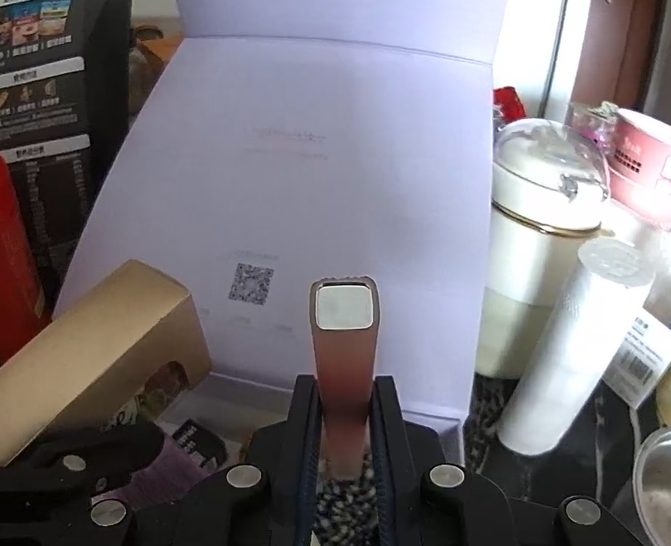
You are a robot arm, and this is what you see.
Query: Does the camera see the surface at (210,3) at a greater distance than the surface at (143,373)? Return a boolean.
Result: True
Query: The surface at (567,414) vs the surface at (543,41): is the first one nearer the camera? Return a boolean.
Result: True
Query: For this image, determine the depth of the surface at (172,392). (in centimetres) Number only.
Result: 15.5
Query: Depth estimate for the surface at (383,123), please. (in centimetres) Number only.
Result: 24.2
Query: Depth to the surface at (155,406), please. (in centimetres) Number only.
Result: 14.8
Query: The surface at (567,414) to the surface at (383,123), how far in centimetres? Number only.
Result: 19.5
